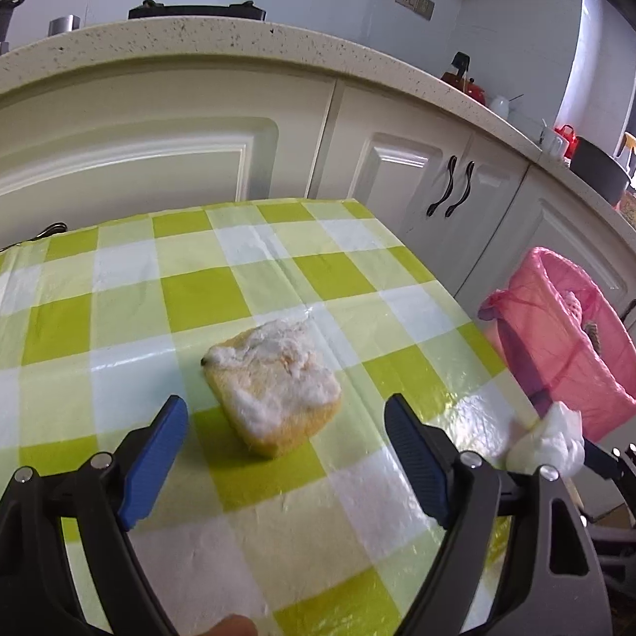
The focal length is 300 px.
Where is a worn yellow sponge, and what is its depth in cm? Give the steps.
Location: (272, 384)
Opposite edges: (246, 331), (304, 441)
Apparent size = √((304 - 246)² + (441 - 331)²) = 124 px
Real size ≈ 6.5 cm
Distance = focal length × real size / apparent size = 300 × 6.5 / 124 = 15.7 cm
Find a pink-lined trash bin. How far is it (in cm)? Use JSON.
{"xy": [542, 369], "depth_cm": 20.1}
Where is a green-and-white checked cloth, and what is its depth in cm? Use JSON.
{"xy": [36, 354], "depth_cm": 15.3}
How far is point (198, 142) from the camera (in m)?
0.266
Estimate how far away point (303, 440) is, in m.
0.149
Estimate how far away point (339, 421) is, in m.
0.168
